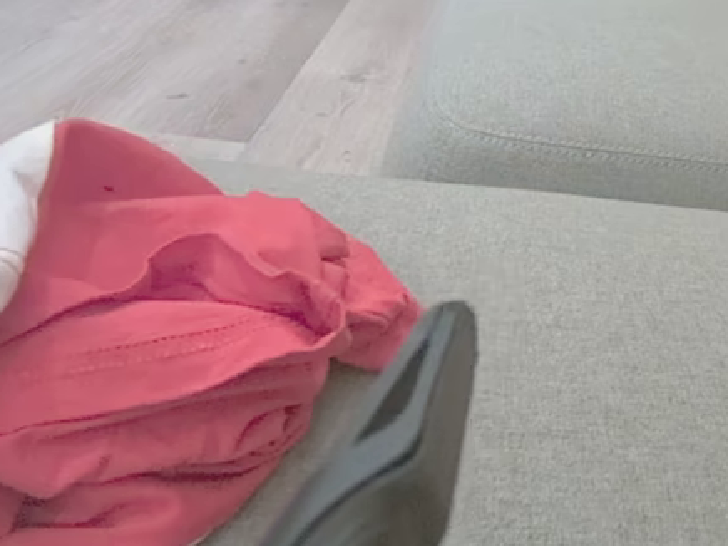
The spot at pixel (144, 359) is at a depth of 9.2 in.
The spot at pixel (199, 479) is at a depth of 9.5 in.
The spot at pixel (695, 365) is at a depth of 11.6 in.
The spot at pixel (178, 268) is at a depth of 10.3 in.
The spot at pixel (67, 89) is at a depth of 57.7 in.
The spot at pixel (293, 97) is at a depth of 58.7 in.
